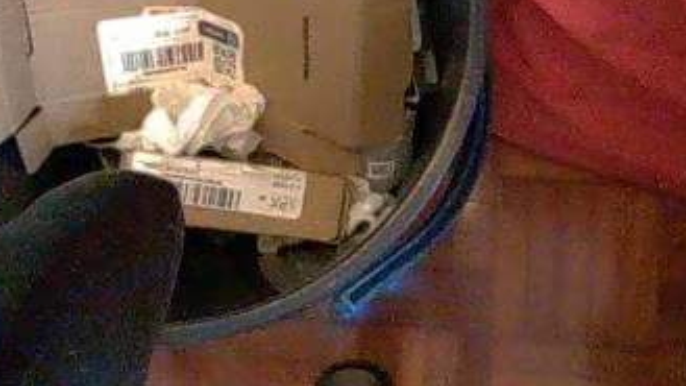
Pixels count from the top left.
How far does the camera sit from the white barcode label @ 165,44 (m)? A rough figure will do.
I'd estimate 0.51 m.
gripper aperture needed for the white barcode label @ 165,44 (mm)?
43 mm
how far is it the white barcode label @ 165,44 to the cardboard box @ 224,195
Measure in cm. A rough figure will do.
Looks like 11 cm.
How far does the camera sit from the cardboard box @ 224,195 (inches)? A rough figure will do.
The depth is 19 in.
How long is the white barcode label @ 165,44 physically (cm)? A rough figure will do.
Around 8 cm long.
